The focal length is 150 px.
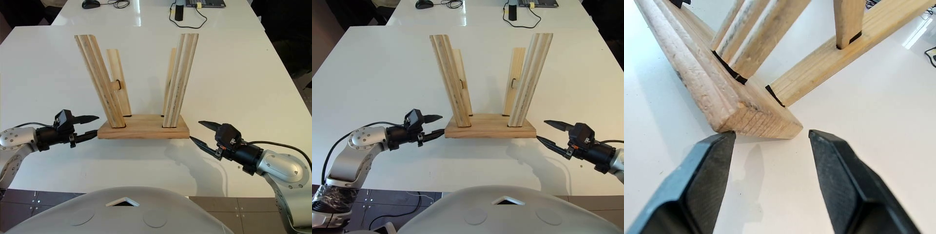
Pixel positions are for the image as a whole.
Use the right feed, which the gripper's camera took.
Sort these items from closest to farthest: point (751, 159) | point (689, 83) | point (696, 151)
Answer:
point (696, 151) → point (689, 83) → point (751, 159)

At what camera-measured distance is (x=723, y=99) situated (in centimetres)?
8.5

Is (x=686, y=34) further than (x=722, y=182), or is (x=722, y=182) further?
(x=686, y=34)

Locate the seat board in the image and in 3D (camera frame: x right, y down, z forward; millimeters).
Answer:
[765, 122], at (-9, -2, 111)

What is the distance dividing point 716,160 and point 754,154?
9.3 cm

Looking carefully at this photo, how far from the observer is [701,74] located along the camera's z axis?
9.1cm

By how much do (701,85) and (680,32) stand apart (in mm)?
62

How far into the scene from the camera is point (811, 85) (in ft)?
0.548

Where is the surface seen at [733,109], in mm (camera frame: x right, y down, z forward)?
(-25, -9, 83)

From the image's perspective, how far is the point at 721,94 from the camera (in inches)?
3.39

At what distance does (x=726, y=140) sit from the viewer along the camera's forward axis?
8.1 cm

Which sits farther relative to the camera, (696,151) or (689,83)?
(689,83)

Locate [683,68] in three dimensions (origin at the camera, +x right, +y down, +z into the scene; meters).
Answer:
(-0.062, -0.038, 0.098)

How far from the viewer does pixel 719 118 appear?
84 mm

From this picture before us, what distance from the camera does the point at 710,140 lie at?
0.243 feet

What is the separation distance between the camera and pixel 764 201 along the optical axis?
14.1 centimetres

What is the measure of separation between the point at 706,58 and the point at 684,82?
21 mm

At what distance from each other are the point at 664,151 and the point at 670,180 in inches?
4.35
